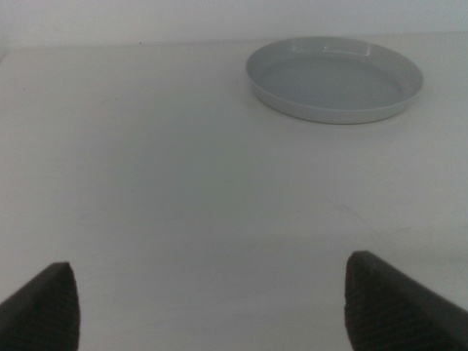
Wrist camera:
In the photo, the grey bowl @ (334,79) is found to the right of the gripper.
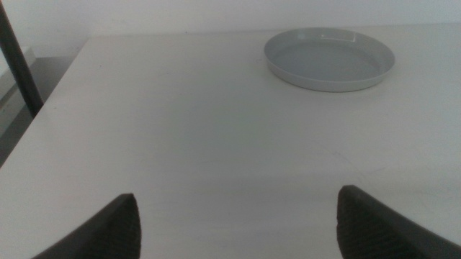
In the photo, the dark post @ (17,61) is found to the left of the gripper.
